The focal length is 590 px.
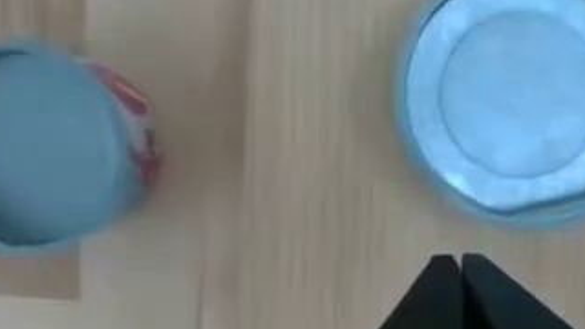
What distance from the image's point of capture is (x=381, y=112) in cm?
16.5

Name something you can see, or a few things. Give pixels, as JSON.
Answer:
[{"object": "short blue-lidded can", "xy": [532, 88]}]

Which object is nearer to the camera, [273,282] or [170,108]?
[273,282]

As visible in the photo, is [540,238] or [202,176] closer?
[540,238]

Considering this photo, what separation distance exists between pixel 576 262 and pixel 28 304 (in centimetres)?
18.6

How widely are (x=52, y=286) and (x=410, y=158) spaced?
13.7cm

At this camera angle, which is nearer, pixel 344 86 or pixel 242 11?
pixel 344 86

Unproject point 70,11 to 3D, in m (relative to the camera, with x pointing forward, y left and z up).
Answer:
(0.215, 0.073, 0.051)

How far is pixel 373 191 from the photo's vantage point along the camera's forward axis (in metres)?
0.17

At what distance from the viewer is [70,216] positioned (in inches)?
7.61

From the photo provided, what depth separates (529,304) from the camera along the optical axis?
0.257 ft

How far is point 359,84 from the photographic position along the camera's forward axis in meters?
0.17

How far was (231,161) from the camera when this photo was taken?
21.3 cm

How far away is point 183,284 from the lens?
21.8cm

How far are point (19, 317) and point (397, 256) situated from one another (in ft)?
0.46

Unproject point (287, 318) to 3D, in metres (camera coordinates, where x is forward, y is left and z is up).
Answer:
(0.173, 0.001, -0.045)

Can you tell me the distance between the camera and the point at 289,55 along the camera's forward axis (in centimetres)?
16.7
